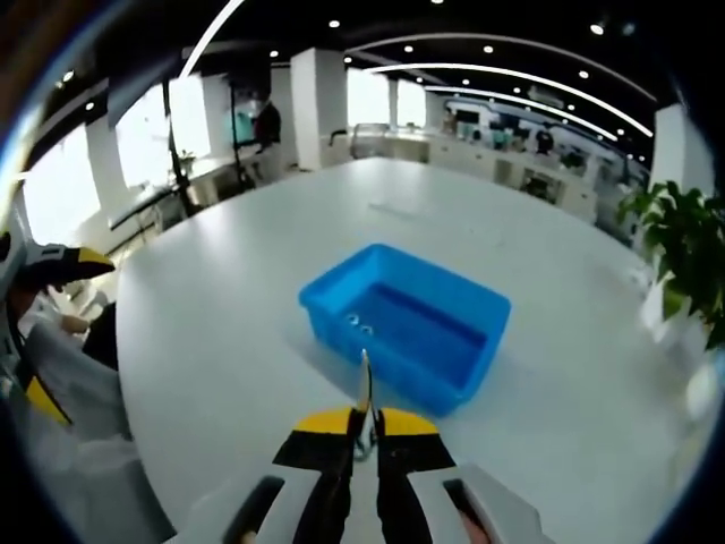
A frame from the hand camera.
- how far past the blue container located at 448,273 is the spot at 309,128, depth-wise
[metres] Number only.
= 2.712
- Please tell me the depth of the spot at 290,265 as seen from the camera. [metres] Number only.
= 0.340
- Which is farther from the spot the photo was taken from, the spot at 553,404 or the spot at 416,101?
= spot at 416,101
- Can you tell how far the spot at 478,227 is from the camera, in metres? Number only.
= 0.442
- Guess how far the spot at 391,323 is from the lens. [metres] Number only.
= 0.251
- Not the pixel distance, the real one: how far is the blue container located at 448,273 from the spot at 309,128, in metres? Number only.
= 3.727
- How far away from the viewer does the spot at 408,247 sit, in metres? Number only.
= 0.374
